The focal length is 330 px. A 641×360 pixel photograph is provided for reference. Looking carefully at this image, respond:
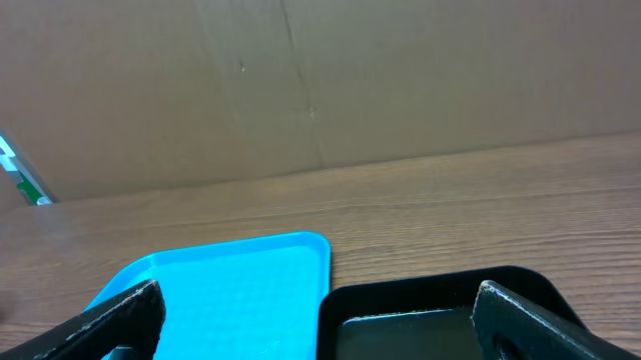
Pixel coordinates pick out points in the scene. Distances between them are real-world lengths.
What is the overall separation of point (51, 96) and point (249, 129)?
45.6cm

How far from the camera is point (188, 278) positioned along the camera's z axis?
426mm

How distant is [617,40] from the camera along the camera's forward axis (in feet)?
1.549

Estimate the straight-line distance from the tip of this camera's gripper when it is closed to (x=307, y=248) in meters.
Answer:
0.338

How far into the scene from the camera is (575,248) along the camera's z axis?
13.08 inches

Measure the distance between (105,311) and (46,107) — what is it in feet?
2.874

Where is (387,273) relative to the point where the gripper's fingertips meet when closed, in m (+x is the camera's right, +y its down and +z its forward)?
(0.077, 0.071, 0.266)

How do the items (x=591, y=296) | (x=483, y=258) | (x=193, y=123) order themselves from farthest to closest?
1. (x=193, y=123)
2. (x=483, y=258)
3. (x=591, y=296)

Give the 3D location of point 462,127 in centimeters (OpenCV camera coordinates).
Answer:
(25.7, -9.2, 57.6)

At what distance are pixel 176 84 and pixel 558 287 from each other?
0.663 meters

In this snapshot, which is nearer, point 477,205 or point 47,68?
point 477,205

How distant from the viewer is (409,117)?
58.5cm

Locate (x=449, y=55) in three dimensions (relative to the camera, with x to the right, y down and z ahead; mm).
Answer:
(214, -201, 525)

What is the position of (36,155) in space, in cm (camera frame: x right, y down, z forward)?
(-69.9, -5.8, 80.0)

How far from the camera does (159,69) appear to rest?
24.52 inches

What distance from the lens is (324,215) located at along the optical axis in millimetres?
502

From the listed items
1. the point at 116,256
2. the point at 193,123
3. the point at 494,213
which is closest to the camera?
the point at 494,213

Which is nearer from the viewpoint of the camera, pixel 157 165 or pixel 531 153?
pixel 531 153

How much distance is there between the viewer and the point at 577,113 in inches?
20.85

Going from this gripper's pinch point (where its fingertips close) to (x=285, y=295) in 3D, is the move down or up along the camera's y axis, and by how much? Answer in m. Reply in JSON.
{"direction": "down", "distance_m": 0.095}

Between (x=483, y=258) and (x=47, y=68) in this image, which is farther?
(x=47, y=68)

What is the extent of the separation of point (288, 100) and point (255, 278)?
0.343 metres

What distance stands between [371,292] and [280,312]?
103 mm

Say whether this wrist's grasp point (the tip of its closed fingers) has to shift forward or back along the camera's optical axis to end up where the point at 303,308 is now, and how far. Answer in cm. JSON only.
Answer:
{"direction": "forward", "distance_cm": 24.2}

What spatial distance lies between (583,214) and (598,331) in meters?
0.169

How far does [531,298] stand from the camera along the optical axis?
0.271 m

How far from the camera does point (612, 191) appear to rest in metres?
0.401
